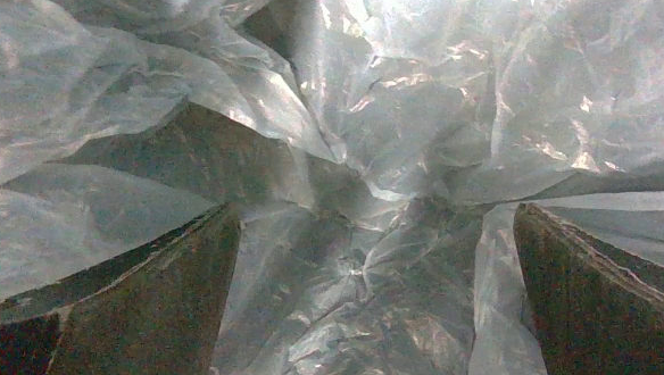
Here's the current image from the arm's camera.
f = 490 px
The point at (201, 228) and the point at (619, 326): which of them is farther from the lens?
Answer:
point at (201, 228)
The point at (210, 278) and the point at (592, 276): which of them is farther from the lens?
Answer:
point at (210, 278)
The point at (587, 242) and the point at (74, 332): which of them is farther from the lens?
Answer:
point at (587, 242)
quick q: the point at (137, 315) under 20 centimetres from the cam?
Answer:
yep
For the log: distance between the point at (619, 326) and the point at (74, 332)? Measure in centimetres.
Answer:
8.7
